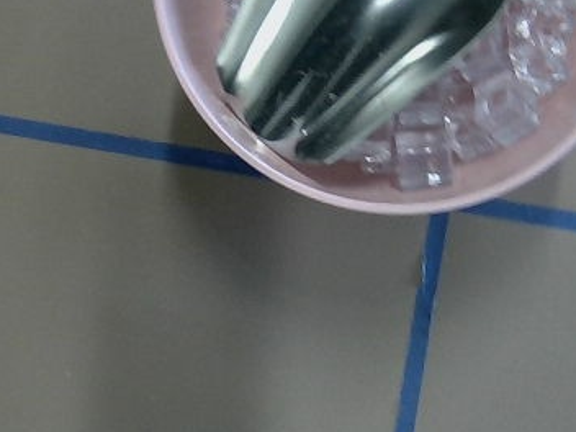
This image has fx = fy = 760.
The spot at pixel (413, 35) has a depth from the camera of 12.8 inches.
The distance between the lens and the spot at pixel (53, 9) is 16.4 inches.
Of the spot at pixel (424, 243) and the spot at pixel (395, 205), the more remote from the camera is the spot at pixel (424, 243).
